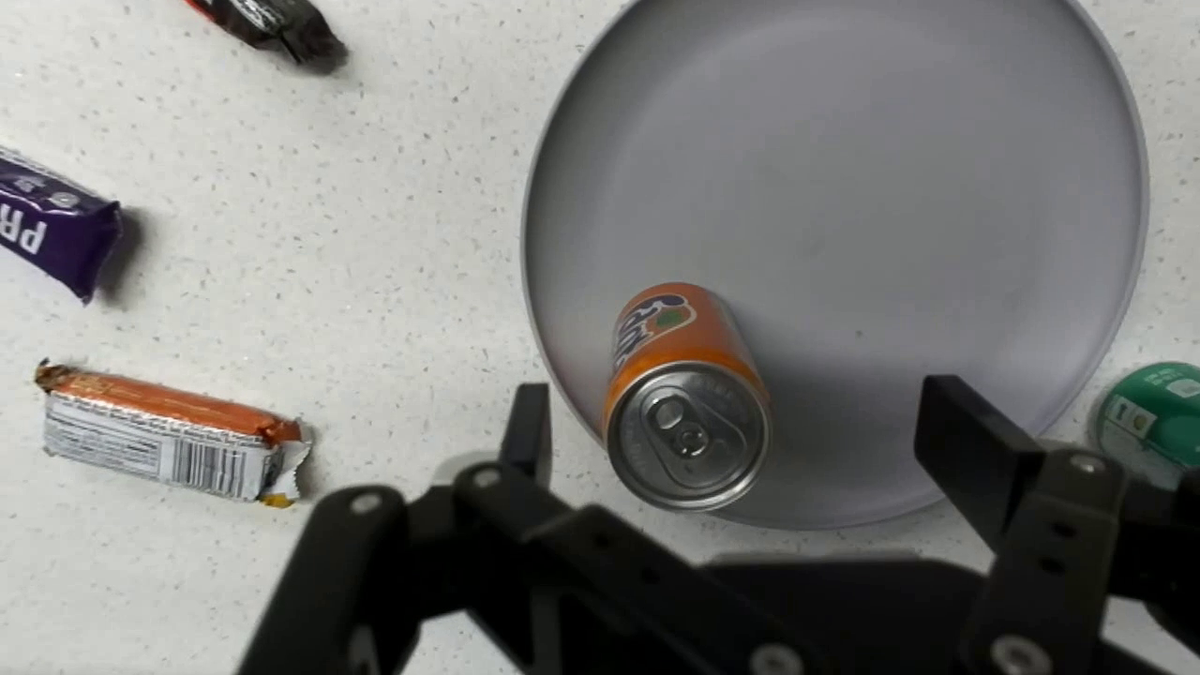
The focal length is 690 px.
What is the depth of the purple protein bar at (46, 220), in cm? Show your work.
Actual size ≈ 3.7 cm
Edges: (27, 259), (67, 179)
Size in the image = √((67 − 27)² + (259 − 179)²) = 89 px
Depth = focal length × actual size ÷ size in the image = 690 × 3.7 ÷ 89 = 28.7 cm
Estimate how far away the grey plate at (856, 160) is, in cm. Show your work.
Actual size ≈ 27.0 cm
Edges: (524, 264), (1138, 264)
Size in the image = 1138 − 524 = 614 px
Depth = focal length × actual size ÷ size in the image = 690 × 27.0 ÷ 614 = 30.3 cm
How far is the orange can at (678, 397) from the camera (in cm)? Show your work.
Actual size ≈ 5.1 cm
Edges: (607, 397), (768, 397)
Size in the image = 768 − 607 = 161 px
Depth = focal length × actual size ÷ size in the image = 690 × 5.1 ÷ 161 = 21.9 cm
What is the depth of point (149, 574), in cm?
35.5
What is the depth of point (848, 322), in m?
0.31
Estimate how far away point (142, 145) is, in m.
0.29
